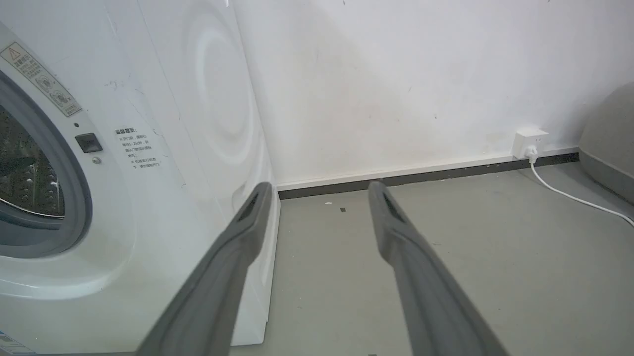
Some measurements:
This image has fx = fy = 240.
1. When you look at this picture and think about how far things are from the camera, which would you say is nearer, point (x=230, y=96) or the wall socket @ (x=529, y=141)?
point (x=230, y=96)
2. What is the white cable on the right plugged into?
The wall socket
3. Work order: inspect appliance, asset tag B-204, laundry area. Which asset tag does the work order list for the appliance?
The work order lists asset tag B-204.
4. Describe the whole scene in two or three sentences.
A white front-loading washing machine stands on the left, on a plain grey floor beside a white wall. A white cable is plugged in low on the wall at the right, near a rounded grey object at the edge of the view. Two dark gripper fingers reach in from the bottom of the picture.
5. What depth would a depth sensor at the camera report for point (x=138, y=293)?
0.383 m
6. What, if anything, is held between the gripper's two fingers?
The gripper isn't holding anything; its fingers are open and empty.
